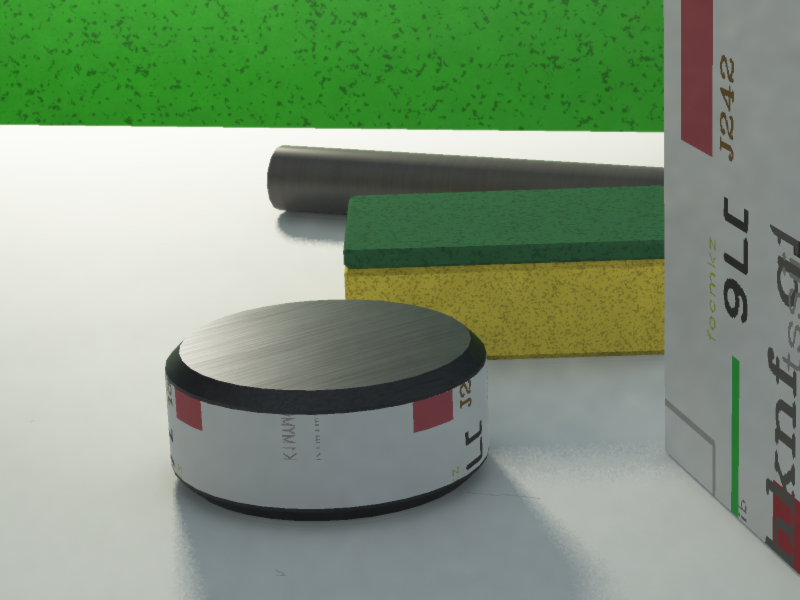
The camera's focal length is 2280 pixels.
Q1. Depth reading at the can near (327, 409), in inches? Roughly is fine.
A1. Estimated at 22in.

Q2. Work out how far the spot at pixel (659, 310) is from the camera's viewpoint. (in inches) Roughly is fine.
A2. Somewhere near 27in.

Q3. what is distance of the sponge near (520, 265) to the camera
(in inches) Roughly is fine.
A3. Depth: 27in.

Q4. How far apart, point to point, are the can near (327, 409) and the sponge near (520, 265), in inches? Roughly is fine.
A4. Looks like 5in.

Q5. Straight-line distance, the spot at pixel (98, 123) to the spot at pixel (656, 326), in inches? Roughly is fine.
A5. About 27in, straight-line.

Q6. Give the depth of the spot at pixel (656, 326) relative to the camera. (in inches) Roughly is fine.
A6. 27in or so.

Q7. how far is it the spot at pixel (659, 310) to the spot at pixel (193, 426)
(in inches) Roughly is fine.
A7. approx 7in

